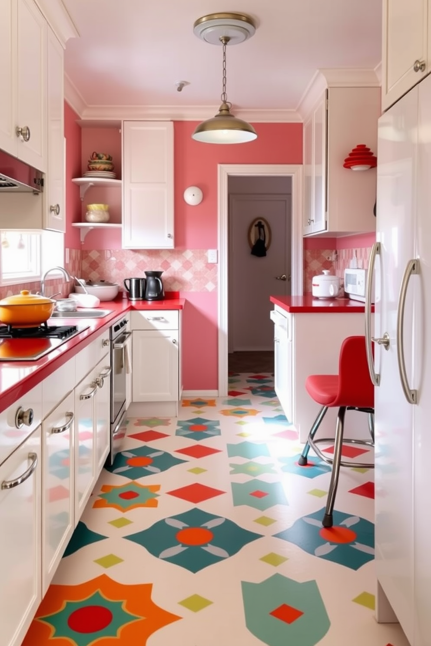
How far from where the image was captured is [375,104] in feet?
13.6

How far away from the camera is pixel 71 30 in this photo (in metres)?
3.05

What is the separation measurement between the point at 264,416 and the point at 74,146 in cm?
267

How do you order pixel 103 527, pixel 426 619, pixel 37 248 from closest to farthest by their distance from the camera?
pixel 426 619, pixel 103 527, pixel 37 248

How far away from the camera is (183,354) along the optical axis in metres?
5.25

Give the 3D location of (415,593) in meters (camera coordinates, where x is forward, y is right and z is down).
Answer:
(1.55, 0.52, 0.71)

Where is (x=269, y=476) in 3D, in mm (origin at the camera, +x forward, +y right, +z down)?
(3258, 298, 849)

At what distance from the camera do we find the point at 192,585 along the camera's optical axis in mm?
2145

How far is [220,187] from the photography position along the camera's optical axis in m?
5.11

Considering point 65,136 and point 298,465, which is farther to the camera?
point 65,136

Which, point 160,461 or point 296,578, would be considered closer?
point 296,578

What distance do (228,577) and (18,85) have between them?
6.75 ft

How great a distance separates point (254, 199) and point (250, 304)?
4.40 feet

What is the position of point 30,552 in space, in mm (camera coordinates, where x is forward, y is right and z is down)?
(1659, -519, 645)

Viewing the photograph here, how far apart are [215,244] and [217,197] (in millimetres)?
401

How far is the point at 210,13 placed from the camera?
123 inches

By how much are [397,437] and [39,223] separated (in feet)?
6.13

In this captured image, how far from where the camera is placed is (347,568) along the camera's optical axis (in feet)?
7.40

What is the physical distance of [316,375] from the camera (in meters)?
3.26

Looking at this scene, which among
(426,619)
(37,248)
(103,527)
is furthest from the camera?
(37,248)

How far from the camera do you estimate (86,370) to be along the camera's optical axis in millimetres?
2607

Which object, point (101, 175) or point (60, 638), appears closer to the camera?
point (60, 638)

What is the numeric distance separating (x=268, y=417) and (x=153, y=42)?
271 centimetres
